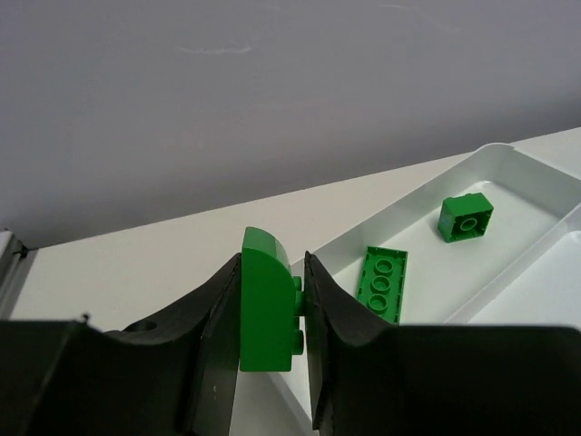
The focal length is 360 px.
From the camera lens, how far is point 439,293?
10.01 inches

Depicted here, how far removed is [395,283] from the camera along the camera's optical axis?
0.255 metres

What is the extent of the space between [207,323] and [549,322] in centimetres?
24.4

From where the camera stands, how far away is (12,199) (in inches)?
13.89

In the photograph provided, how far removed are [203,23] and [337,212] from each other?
0.192 m

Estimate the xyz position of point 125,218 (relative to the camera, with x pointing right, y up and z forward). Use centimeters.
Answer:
(-18.3, 0.6, 39.3)

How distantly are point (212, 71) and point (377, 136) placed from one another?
0.183 meters

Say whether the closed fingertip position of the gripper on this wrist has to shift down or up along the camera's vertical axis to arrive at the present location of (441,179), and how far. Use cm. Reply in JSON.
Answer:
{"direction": "up", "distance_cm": 5.3}

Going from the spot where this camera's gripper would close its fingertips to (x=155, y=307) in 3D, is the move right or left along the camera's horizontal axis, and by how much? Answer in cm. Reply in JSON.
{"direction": "left", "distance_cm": 10.0}

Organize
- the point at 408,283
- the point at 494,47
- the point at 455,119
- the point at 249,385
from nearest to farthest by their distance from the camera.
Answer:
the point at 249,385 < the point at 408,283 < the point at 494,47 < the point at 455,119

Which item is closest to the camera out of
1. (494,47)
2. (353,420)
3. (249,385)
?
(353,420)

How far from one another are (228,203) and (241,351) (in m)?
0.303

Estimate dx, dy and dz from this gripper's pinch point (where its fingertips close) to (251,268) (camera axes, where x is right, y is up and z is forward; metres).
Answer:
(-0.007, 0.002, -0.031)

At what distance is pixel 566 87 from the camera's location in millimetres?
389

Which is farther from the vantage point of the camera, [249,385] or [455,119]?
[455,119]

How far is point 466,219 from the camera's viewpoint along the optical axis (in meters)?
0.273

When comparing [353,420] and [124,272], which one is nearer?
[353,420]

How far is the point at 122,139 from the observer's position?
0.334 metres

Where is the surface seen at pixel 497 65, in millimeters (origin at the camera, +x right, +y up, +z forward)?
(208, 159, 355)

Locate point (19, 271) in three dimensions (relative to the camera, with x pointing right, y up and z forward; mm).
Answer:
(-258, -45, 334)

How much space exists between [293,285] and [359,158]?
30.5 centimetres

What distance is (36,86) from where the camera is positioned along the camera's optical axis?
0.948 feet

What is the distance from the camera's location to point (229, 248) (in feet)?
1.030

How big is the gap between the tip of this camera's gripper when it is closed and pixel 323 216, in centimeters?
18.2

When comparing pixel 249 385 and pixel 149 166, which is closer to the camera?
pixel 249 385

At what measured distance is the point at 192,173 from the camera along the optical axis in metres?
0.372

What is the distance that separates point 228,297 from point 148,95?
27.3cm
